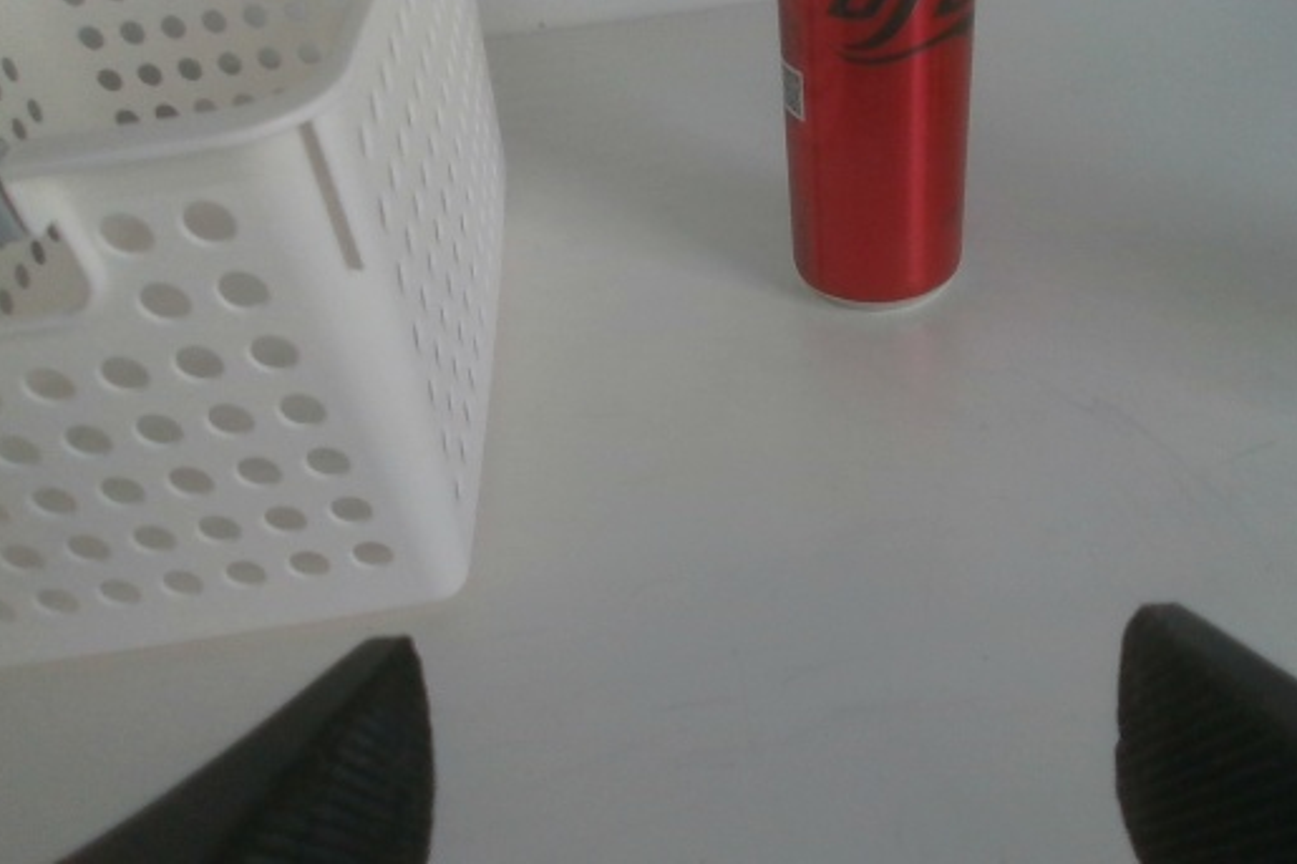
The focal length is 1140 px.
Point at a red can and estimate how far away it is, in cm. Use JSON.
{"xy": [875, 8], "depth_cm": 29.3}
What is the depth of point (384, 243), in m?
0.235
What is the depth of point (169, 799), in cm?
8.5
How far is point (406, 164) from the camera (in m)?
0.256
